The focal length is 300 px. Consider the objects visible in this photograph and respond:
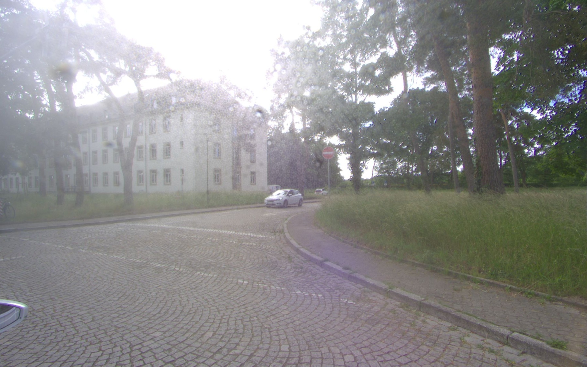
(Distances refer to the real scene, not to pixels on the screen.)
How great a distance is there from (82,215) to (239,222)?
333 inches

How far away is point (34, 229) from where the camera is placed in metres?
11.9

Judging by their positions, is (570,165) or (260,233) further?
(570,165)

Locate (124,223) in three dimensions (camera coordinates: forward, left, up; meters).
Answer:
(13.85, 7.79, -1.53)

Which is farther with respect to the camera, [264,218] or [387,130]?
[387,130]

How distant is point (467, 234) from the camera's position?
5.75 metres

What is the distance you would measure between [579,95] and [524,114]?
37582 millimetres

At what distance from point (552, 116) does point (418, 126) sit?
22.2 feet

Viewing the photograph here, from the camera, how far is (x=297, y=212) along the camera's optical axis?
20.5 m

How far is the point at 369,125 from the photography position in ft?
55.6

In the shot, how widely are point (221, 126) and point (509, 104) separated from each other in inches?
1552

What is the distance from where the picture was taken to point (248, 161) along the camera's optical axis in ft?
159

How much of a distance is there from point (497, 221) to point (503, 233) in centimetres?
115

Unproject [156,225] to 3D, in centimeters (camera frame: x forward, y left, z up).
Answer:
(1258, 578, -147)

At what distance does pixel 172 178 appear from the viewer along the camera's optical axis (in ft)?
134

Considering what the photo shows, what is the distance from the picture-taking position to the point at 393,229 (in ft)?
23.4

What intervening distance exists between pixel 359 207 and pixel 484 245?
190 inches

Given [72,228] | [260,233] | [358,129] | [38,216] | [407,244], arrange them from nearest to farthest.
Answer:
[407,244], [260,233], [72,228], [38,216], [358,129]

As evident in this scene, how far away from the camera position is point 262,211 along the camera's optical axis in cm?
2048

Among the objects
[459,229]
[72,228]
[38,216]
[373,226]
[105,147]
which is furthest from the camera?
[105,147]

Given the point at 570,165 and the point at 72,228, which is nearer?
the point at 72,228

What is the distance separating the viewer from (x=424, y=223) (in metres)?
6.24

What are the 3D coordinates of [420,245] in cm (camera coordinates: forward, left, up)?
(617, -260, -111)
